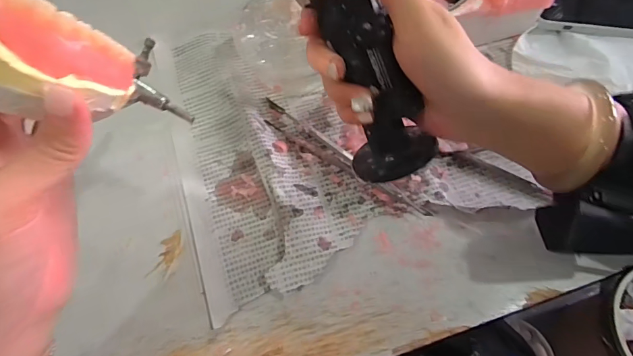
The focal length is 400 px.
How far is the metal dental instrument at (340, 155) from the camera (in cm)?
32.8
